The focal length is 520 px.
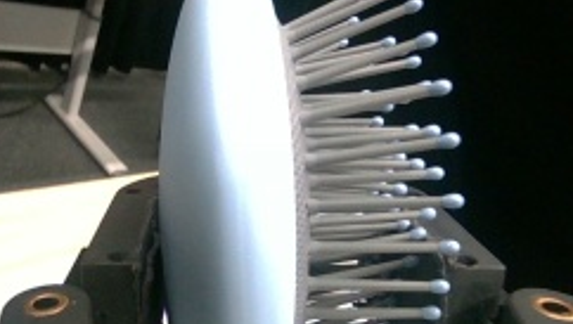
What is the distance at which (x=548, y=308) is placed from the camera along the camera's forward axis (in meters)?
0.07

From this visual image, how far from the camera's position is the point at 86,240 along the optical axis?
1.187 ft

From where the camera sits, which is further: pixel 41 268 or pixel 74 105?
pixel 74 105

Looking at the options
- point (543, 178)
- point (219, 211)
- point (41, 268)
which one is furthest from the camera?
point (543, 178)

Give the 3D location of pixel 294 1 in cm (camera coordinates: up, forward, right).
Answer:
(44.0, 144.5, 1.7)

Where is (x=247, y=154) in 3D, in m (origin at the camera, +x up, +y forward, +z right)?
(0.001, 0.068, -0.005)

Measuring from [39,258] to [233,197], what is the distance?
285mm

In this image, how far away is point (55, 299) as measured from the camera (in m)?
0.07

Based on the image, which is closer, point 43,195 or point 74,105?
point 43,195

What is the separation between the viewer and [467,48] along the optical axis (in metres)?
1.27

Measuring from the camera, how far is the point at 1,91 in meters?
1.70

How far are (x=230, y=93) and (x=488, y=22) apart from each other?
1.29 meters

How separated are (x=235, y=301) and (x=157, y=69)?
2361mm

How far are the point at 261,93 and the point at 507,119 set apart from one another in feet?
4.11

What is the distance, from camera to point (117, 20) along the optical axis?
1.96 metres

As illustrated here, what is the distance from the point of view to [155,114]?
205.5 cm

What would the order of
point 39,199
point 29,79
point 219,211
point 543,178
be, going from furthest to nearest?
point 29,79
point 543,178
point 39,199
point 219,211

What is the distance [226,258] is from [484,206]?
128.3 centimetres

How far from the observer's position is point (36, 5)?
4.773 ft

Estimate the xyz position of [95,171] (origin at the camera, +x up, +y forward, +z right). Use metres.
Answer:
(-0.029, 1.560, -0.601)

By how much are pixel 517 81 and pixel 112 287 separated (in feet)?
4.14

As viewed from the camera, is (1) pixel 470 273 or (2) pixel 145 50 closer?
(1) pixel 470 273

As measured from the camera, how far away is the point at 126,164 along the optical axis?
5.461ft
